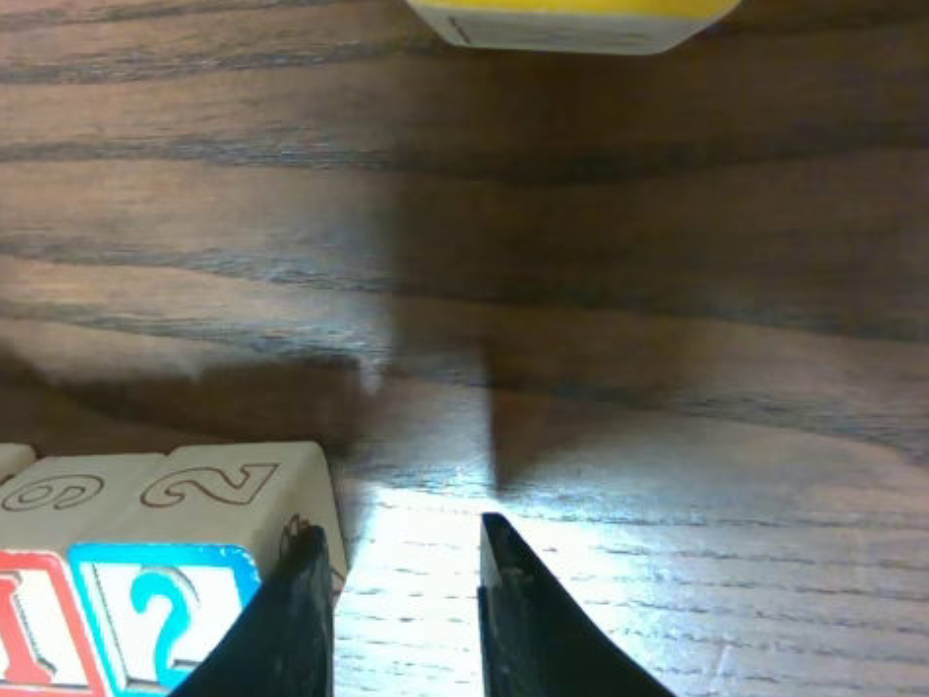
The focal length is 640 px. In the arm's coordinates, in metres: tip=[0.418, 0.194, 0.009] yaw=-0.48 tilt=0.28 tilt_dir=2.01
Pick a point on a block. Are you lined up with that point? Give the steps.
Block: at (170, 566)
Spot straight below the gripper: (407, 520)
Error right in the picture ≈ -0.027 m
Error up in the picture ≈ 0.006 m (as if seen from straight overhead; perspective puts the point's pixel below the landing spot)
Picture right, in the arm's axes = (cos(yaw), sin(yaw)) = (cos(-0.48), sin(-0.48)) = (0.887, -0.462)
Picture up, in the arm's axes = (-sin(yaw), cos(yaw)) = (0.462, 0.887)
Move = error right × picture right + error up × picture up = -0.027 × (0.887, -0.462) + 0.006 × (0.462, 0.887) = (-0.021, 0.018) m
Target = tip + move = (0.418, 0.194) + (-0.021, 0.018) = (0.397, 0.212) m
Distance to move = √((-0.021)² + 0.018²) = 0.028 m
Lined up (within 0.02 m)? 0.028 ≥ 0.02, so no
